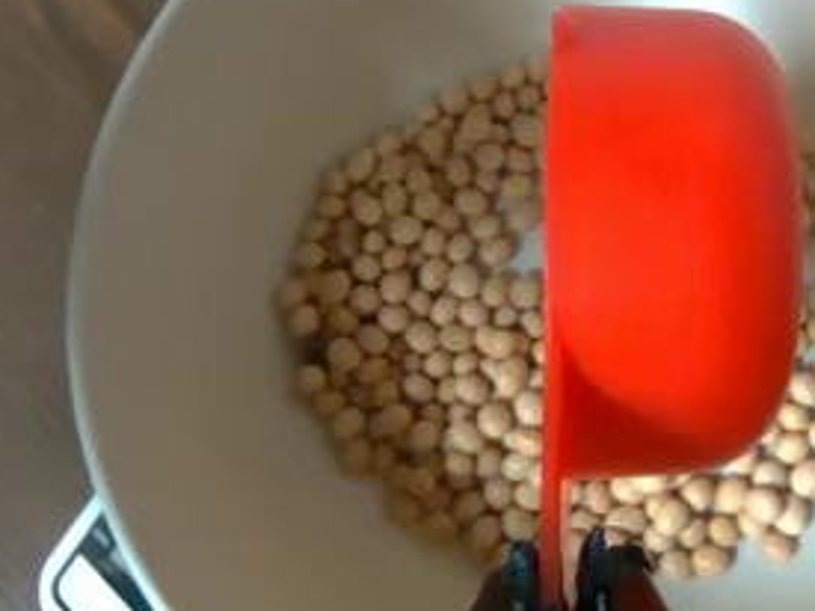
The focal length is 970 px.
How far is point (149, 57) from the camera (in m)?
0.162
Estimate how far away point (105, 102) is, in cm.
28.5
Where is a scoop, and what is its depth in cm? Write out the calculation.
Pixel: (671, 170)
Opposite edges: (546, 306), (798, 306)
Apparent span = 798 - 546 = 252 px
Actual span ≈ 2.7 cm
Distance = focal length * actual span / apparent span = 970 * 2.7 / 252 = 10.4 cm
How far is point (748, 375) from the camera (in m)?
0.098
